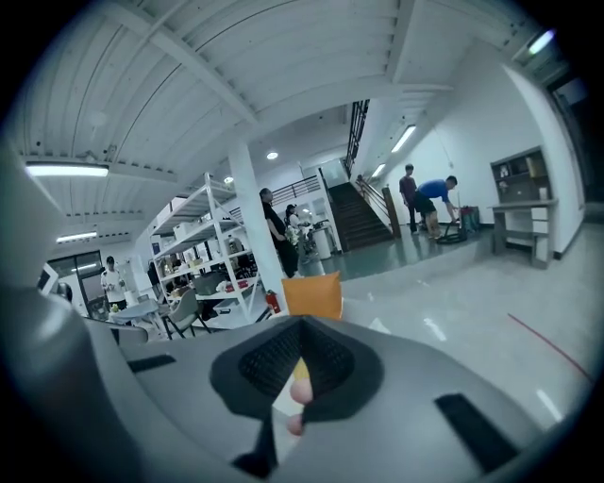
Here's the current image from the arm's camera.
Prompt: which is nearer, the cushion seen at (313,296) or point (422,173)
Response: the cushion seen at (313,296)

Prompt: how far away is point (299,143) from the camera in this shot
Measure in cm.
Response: 619 cm

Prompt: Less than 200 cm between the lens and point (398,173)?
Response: no

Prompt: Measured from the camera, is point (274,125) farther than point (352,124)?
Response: no

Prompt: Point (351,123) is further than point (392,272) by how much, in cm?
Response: 201 cm

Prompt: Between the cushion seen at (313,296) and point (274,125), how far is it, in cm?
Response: 219 cm

